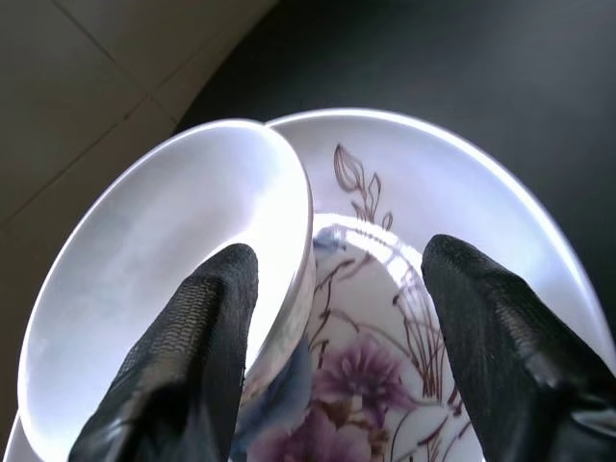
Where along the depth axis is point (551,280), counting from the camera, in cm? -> 10.2
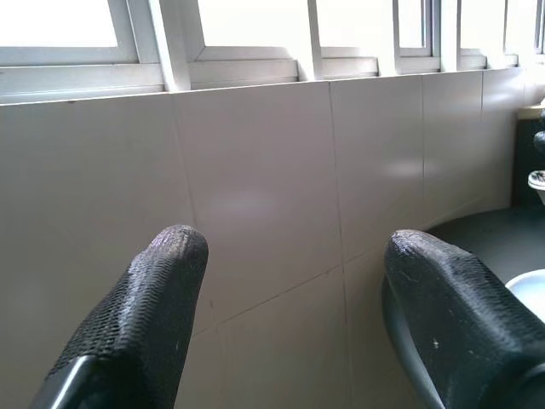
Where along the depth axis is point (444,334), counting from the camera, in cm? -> 7.2
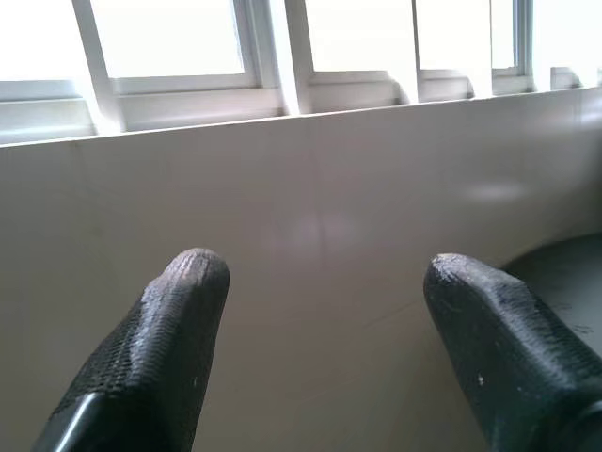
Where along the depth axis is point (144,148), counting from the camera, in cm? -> 28.4
